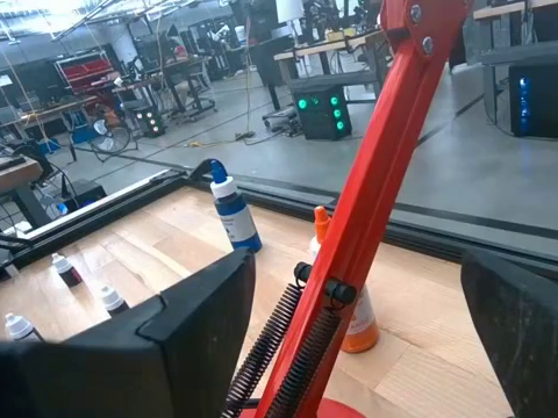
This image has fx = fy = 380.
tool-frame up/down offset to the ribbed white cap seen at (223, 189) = Down: 0.073m.
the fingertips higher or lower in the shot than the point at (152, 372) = Higher.
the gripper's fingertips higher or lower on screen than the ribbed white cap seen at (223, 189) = Lower.
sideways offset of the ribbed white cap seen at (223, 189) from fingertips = Left: 0.127m.
